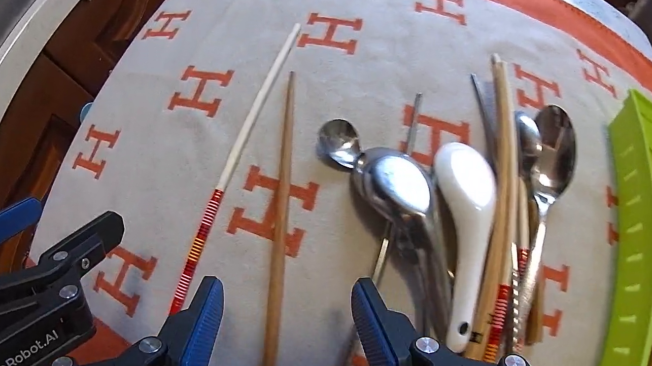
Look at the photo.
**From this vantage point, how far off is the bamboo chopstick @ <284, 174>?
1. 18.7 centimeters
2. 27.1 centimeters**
1. 18.7 centimeters

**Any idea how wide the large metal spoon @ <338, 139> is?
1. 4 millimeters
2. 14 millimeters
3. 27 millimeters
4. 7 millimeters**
3. 27 millimeters

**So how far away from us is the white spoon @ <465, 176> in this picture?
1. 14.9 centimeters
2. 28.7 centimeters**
1. 14.9 centimeters

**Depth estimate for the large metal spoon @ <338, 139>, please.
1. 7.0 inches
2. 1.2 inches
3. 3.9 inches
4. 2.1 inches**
1. 7.0 inches

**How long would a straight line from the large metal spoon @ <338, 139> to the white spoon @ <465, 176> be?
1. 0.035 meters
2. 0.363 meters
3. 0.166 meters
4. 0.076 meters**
4. 0.076 meters

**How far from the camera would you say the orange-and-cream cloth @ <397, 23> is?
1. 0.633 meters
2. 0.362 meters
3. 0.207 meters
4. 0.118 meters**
3. 0.207 meters

